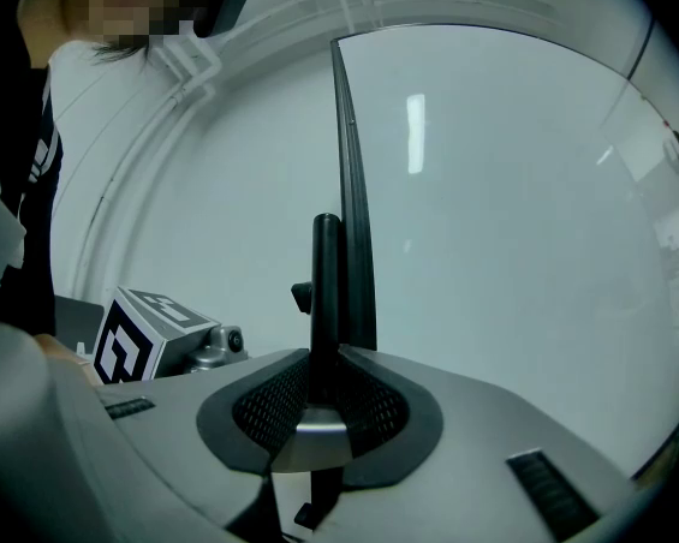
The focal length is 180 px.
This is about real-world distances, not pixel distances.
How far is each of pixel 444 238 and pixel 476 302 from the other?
0.204m

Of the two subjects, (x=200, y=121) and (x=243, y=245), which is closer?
(x=243, y=245)

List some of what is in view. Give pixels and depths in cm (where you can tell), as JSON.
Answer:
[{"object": "board", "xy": [494, 216], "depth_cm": 46.9}, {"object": "whiteboard", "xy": [506, 264]}]

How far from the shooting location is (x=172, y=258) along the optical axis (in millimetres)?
761

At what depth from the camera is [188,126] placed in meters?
0.892

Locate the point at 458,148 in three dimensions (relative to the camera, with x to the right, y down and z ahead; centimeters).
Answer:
(44.7, -44.1, 52.2)

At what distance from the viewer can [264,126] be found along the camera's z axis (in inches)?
32.79

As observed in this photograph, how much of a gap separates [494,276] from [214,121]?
6.755 ft

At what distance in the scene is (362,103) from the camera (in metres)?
0.687

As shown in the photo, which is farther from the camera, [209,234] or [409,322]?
[209,234]

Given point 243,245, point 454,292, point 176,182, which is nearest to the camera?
point 454,292

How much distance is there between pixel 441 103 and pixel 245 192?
1004 mm

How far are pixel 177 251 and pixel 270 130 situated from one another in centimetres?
85.6

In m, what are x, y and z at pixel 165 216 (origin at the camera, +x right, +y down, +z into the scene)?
(-1.154, -0.345, 0.872)

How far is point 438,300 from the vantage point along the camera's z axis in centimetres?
47.1

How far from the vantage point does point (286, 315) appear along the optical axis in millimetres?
562

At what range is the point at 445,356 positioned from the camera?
0.446 metres

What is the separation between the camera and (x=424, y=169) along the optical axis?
535mm
